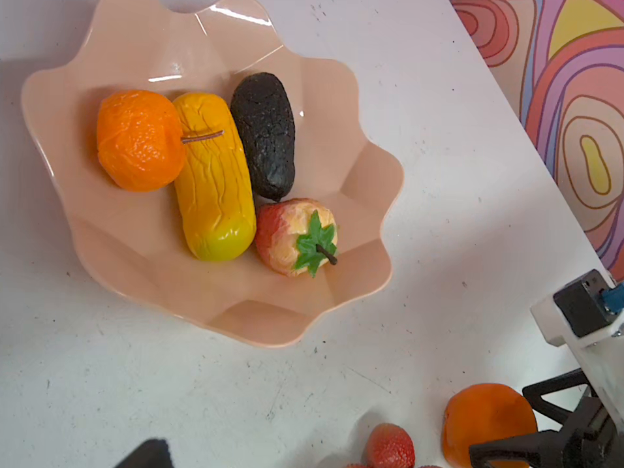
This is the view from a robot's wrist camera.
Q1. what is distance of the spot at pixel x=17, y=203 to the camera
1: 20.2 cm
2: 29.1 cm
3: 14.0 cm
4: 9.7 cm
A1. 2

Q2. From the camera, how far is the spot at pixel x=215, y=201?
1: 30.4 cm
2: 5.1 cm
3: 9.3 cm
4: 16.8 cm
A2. 1

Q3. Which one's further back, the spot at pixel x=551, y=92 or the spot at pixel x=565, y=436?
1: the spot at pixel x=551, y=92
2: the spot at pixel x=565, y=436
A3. 1

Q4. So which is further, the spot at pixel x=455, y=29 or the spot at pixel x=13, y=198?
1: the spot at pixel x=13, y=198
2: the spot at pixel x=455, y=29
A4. 2

